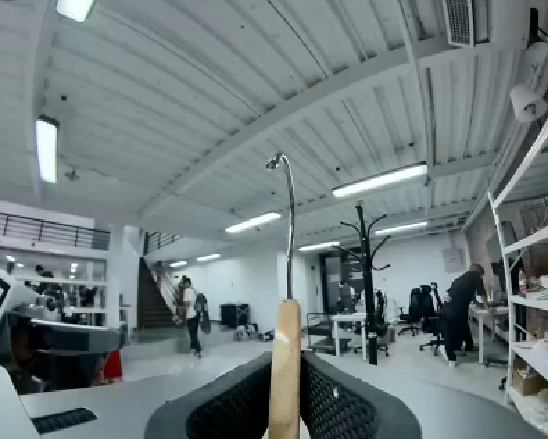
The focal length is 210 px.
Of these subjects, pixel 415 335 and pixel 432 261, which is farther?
pixel 432 261

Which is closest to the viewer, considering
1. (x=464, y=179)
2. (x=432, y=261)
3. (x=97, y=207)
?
(x=464, y=179)

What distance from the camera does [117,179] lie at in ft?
9.28

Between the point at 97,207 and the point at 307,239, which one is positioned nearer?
the point at 97,207

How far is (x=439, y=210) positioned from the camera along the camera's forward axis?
13.082ft

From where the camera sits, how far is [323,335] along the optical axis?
3.38 m

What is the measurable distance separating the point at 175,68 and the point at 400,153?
2.64 metres

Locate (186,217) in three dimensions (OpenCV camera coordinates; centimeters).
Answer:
(-183.6, -7.3, 429.3)

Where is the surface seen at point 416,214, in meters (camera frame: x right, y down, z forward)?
(3.284, -0.197, 4.286)

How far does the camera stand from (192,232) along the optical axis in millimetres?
4663

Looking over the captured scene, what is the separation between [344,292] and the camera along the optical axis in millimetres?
3662

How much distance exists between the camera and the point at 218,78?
5.254 feet

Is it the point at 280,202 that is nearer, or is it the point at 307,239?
the point at 280,202

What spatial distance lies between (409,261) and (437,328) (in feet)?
8.73

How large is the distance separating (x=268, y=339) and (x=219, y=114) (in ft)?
16.69

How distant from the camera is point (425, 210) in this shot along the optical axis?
3.99 meters

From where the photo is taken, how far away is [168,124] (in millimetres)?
2034

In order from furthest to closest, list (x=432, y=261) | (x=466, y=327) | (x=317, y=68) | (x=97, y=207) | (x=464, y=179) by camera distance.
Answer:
(x=432, y=261) > (x=97, y=207) > (x=464, y=179) > (x=466, y=327) > (x=317, y=68)

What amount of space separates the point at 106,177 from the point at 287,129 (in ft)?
8.83

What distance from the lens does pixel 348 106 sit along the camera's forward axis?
187.2cm

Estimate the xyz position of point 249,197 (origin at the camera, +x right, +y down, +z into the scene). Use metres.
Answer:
(-0.439, -0.384, 3.730)

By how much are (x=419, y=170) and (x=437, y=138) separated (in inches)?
21.45

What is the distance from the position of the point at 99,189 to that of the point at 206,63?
291.9 centimetres
